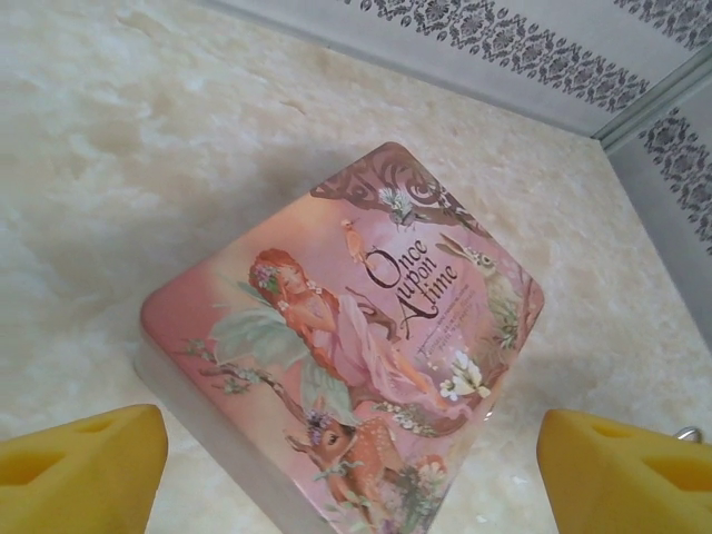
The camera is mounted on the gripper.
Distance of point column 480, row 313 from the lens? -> Estimated at 0.306 m.
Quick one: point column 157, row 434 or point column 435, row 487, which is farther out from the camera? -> point column 435, row 487
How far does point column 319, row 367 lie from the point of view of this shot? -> 0.230 m or so.
